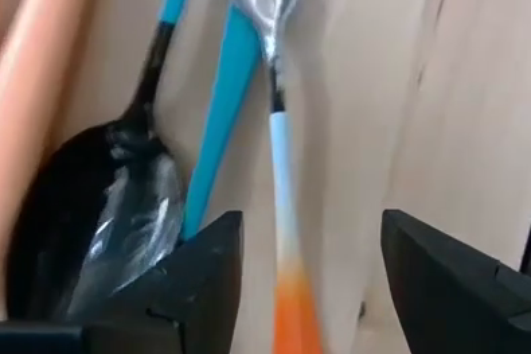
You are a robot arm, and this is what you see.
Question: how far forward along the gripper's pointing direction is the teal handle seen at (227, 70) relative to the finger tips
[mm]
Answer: 30 millimetres

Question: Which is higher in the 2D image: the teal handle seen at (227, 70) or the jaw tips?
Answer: the teal handle seen at (227, 70)

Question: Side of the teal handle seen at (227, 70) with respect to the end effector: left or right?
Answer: left

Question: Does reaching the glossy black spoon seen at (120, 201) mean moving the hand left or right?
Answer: left

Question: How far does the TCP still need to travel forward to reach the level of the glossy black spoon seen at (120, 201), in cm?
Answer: 1.8 centimetres

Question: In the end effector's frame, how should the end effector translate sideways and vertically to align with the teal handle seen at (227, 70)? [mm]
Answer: left by 24 millimetres, up by 35 millimetres

